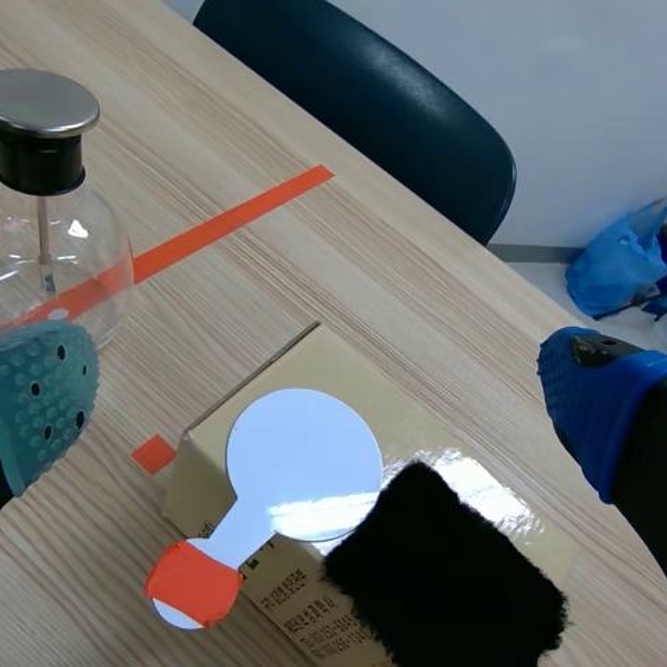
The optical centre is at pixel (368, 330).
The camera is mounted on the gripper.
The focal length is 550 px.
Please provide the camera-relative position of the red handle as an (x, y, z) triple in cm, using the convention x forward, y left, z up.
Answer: (19.2, 6.2, -9.0)
